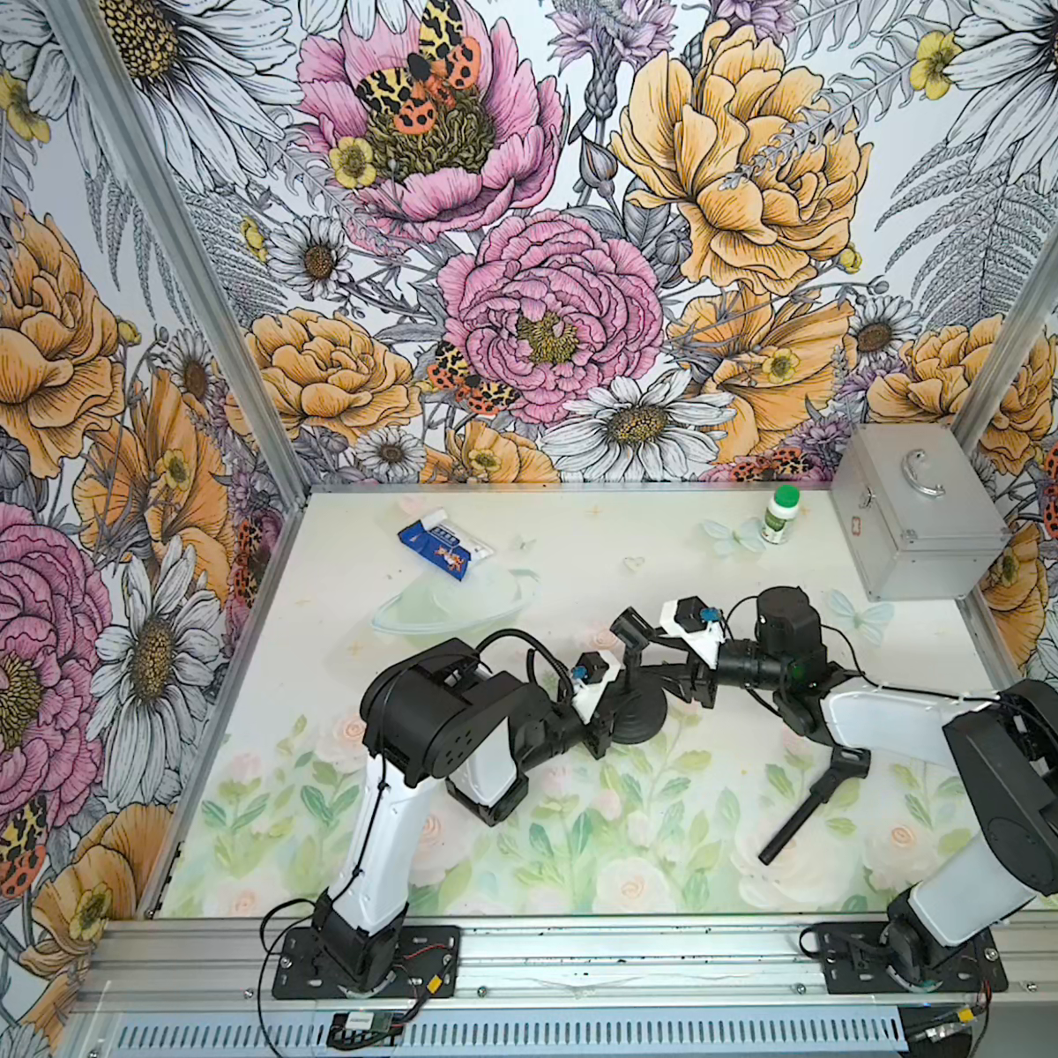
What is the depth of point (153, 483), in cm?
86.8
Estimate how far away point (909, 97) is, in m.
0.800
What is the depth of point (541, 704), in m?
0.785
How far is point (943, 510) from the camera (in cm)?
100.2
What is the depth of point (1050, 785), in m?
0.489
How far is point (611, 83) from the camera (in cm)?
78.8
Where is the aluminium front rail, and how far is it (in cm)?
(509, 956), 77.4 cm
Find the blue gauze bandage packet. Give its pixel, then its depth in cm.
(455, 552), 109.7 cm
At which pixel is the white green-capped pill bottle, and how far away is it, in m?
(783, 506), 1.096 m
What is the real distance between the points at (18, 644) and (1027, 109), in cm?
126.6
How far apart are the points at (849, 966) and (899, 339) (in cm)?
86.8
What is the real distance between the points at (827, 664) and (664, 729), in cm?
27.5
